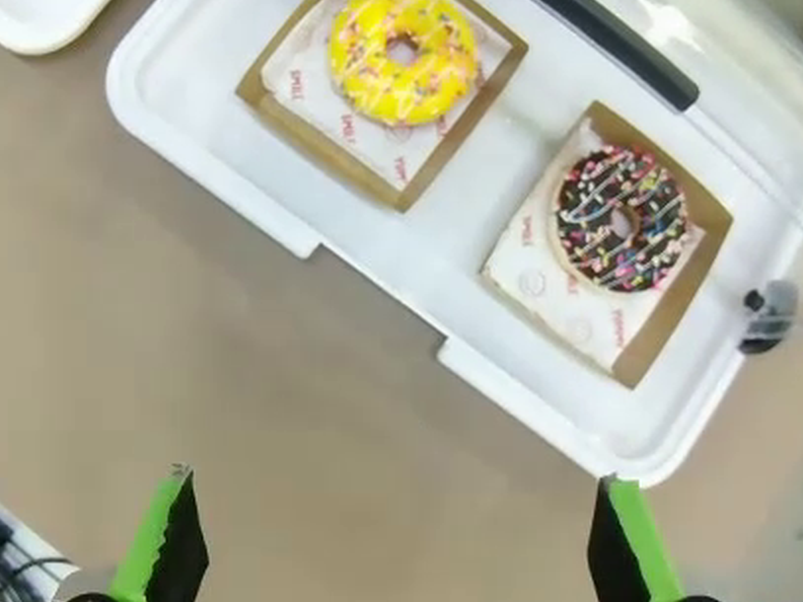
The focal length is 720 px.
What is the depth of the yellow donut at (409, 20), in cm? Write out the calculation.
True size ≈ 9.2 cm
Edge pixels: (330, 54), (476, 54)
Size in pixels = 476 - 330 = 146 px
Depth = focal length * true size / size in pixels = 720 * 9.2 / 146 = 45.4 cm
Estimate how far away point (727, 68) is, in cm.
29.4
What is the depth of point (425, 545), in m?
0.456
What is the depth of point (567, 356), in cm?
45.6
